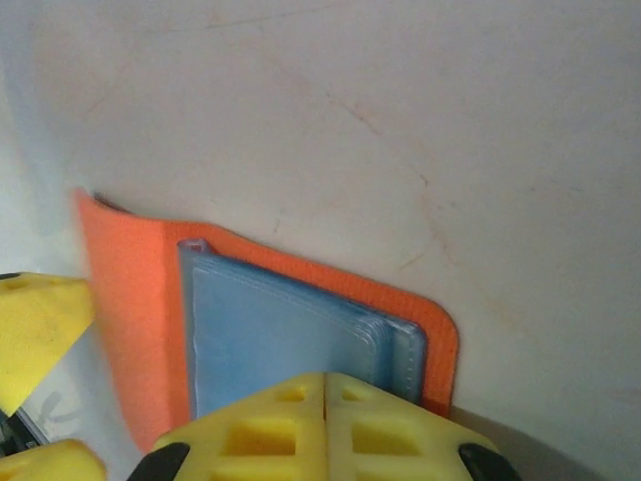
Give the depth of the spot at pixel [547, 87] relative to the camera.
The spot at pixel [547, 87] sits 59 mm from the camera.

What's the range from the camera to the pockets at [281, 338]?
Along the camera's viewing axis, the pockets at [281, 338] are 101 mm out.

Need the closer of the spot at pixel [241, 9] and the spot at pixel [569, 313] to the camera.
The spot at pixel [241, 9] and the spot at pixel [569, 313] differ in depth, and the closer of them is the spot at pixel [569, 313].

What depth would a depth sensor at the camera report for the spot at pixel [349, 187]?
The depth at the spot at pixel [349, 187] is 85 mm.

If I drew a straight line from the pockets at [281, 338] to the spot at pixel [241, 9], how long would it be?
The 3D distance between the pockets at [281, 338] and the spot at pixel [241, 9] comes to 72 mm.

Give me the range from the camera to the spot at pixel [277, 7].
In this image, the depth of the spot at pixel [277, 7] is roughly 85 mm.

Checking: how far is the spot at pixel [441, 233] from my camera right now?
The range from the camera to the spot at pixel [441, 233] is 75 mm.

